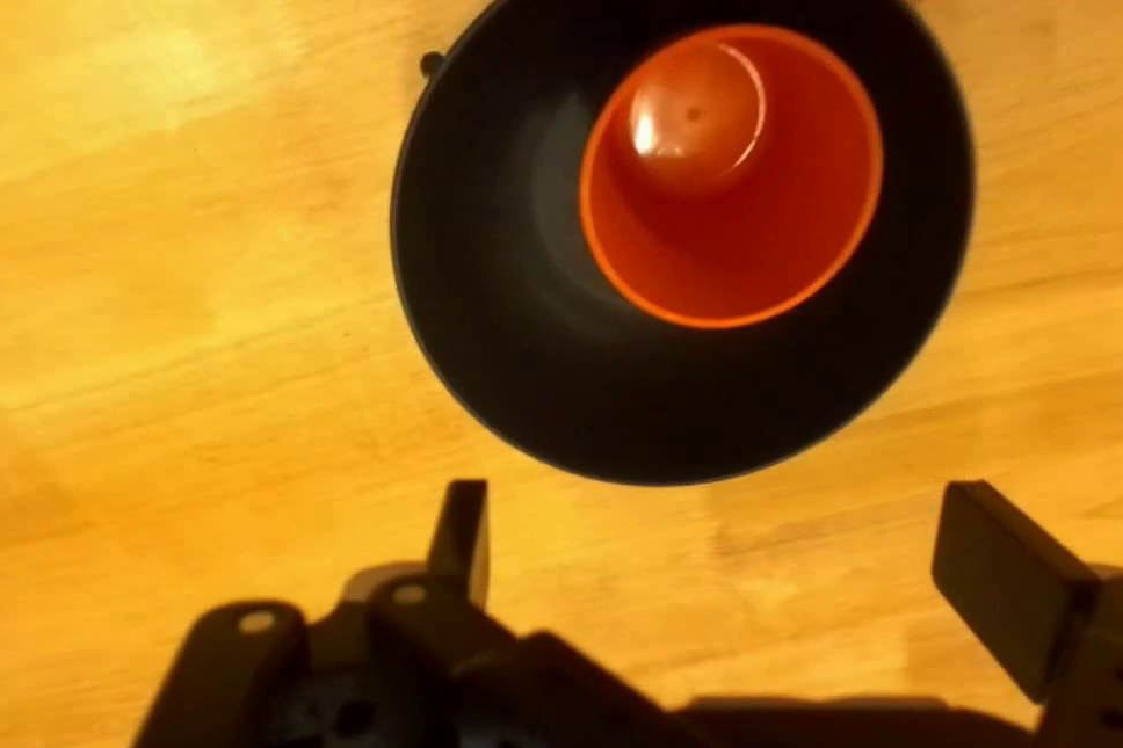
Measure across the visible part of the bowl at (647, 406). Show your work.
Physical size ≈ 17.7 cm
Edge pixels: (391, 242), (966, 242)
Apparent size = 966 - 391 = 575 px
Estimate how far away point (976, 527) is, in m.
0.15
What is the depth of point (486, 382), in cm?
31.3
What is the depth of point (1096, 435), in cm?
37.4
